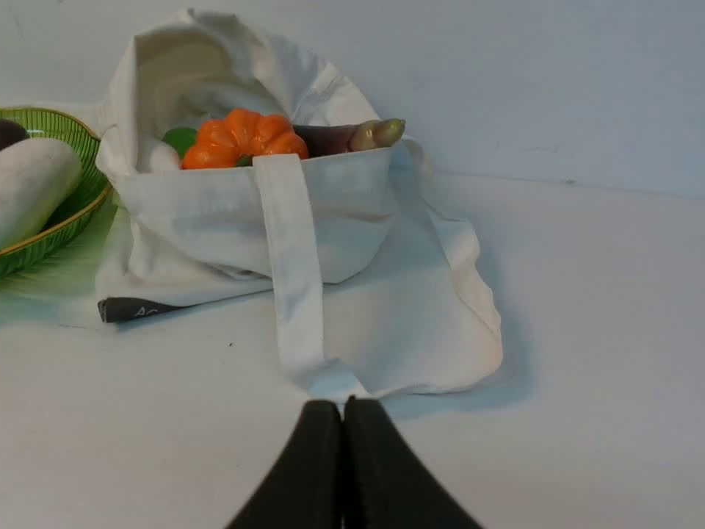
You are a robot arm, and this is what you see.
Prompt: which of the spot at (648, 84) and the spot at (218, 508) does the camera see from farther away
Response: the spot at (648, 84)

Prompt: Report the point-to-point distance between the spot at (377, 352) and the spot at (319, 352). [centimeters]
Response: ~5.0 cm

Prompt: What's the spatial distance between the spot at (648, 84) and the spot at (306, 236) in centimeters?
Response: ~32.9 cm

